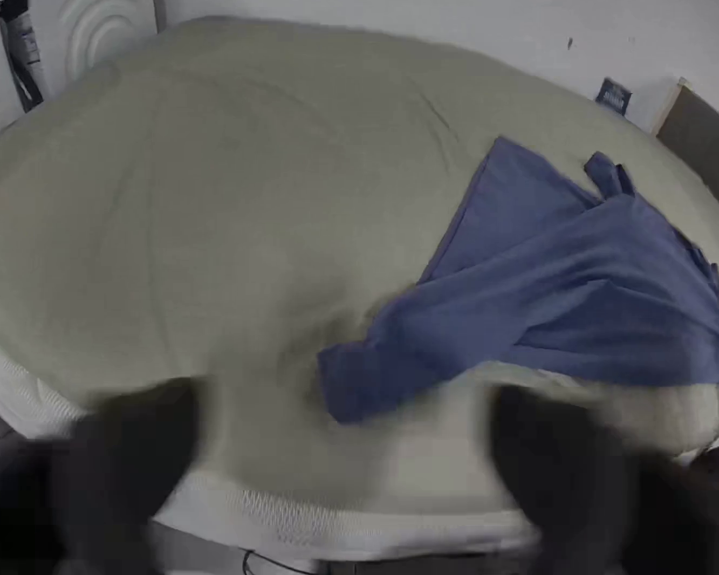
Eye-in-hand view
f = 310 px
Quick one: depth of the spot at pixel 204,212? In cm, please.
approx. 23.2 cm
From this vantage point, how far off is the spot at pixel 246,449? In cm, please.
approx. 15.0 cm
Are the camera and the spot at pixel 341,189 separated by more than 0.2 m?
yep
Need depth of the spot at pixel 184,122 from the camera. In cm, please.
approx. 30.0 cm
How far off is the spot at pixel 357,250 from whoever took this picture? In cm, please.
approx. 23.2 cm
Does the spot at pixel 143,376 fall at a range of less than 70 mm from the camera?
nope
